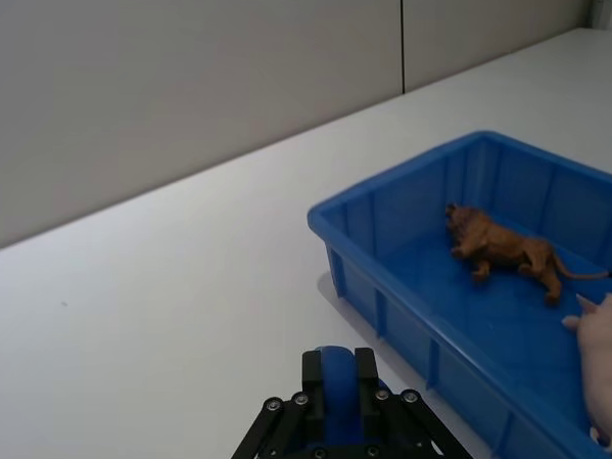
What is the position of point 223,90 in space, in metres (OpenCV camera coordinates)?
(-0.096, -0.161, 0.465)

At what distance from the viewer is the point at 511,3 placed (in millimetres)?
622

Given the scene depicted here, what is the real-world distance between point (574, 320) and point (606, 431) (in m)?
0.07

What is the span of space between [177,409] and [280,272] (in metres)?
0.12

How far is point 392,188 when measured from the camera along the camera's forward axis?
28.7cm

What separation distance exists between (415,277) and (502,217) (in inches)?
3.99

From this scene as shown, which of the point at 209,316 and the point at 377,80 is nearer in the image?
the point at 209,316

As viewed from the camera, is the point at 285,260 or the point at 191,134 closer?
the point at 285,260

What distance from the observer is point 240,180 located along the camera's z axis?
456 mm

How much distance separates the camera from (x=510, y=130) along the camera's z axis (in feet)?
1.53

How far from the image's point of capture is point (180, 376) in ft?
0.87

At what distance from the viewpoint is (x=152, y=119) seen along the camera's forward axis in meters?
0.44

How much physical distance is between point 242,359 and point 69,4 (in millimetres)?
342

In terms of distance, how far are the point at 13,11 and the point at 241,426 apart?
14.89 inches

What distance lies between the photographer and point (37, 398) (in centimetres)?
26.4

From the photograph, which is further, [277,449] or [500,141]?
[500,141]

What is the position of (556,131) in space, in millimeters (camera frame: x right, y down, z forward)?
(286, -112, 448)

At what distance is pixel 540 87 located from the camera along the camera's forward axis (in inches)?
21.67

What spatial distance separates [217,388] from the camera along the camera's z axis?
0.25 metres

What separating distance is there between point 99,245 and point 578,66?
0.69 metres

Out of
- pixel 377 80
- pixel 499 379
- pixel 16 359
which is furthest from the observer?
pixel 377 80

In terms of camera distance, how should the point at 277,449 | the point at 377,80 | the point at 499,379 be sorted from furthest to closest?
the point at 377,80 → the point at 499,379 → the point at 277,449

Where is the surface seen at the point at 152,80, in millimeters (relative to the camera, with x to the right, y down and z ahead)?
(-160, -156, 420)
